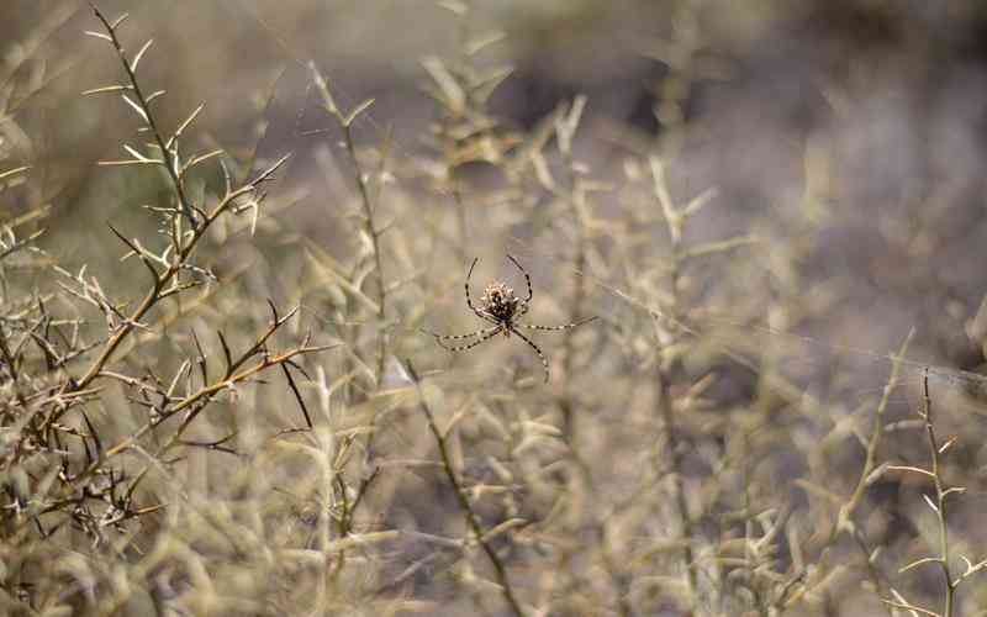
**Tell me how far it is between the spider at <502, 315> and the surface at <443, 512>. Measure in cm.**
About 15.1 cm apart.

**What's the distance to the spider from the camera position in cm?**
61.3 cm or so.

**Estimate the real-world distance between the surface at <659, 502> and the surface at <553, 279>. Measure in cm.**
About 10.6 cm, straight-line.

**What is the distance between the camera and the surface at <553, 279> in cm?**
About 71.7 cm.

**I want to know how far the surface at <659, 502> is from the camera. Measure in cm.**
Around 70.5 cm.

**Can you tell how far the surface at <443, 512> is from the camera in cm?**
Estimated at 73.3 cm.

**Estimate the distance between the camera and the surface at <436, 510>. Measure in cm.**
Roughly 73.2 cm from the viewpoint.

